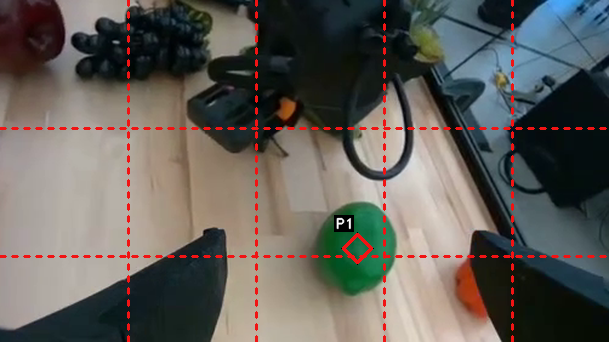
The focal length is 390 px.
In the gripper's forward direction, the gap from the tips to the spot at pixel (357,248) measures 181mm.
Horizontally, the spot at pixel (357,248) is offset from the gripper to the right.
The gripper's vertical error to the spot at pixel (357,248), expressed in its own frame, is 108mm down.
